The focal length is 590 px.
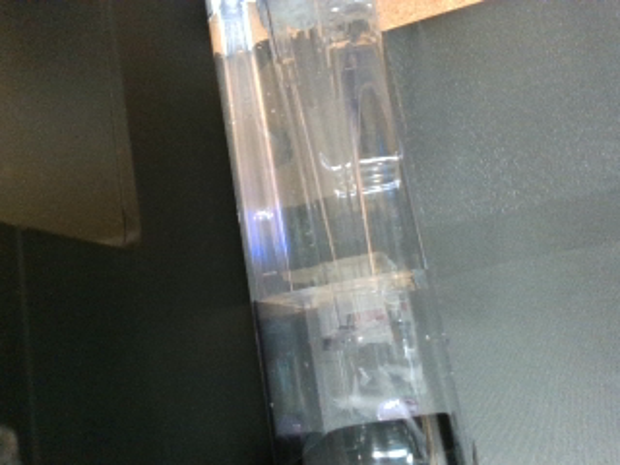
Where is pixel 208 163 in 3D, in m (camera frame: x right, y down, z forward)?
(-0.045, -0.028, 0.241)

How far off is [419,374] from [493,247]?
0.704 ft

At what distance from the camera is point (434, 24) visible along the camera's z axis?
465 millimetres

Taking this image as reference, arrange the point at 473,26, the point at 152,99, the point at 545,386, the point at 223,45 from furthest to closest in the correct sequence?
the point at 473,26 → the point at 545,386 → the point at 223,45 → the point at 152,99

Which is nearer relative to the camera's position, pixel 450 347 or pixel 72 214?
pixel 72 214

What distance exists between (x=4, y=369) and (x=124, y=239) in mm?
62

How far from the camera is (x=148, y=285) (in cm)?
17.7

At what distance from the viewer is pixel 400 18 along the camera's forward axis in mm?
436

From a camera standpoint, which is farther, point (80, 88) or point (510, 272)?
point (510, 272)

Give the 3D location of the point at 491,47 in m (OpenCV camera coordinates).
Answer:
(0.129, -0.139, 0.450)

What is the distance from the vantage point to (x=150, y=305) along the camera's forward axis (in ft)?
0.576

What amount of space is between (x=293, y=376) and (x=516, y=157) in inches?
10.61

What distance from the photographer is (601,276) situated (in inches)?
15.86

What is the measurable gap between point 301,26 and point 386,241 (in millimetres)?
111

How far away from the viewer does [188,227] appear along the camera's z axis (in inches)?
8.34

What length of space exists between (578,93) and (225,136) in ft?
0.937

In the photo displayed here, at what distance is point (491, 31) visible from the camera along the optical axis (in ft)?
1.483

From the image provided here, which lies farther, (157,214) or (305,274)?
(305,274)

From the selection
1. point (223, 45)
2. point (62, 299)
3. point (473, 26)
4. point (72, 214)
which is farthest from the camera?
point (473, 26)

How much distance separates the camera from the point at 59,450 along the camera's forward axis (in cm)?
12.7

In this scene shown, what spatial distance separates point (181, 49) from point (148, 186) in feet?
0.254

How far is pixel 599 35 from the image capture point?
432 mm

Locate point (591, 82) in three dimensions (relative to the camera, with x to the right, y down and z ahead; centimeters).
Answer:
(19.5, -10.7, 42.8)
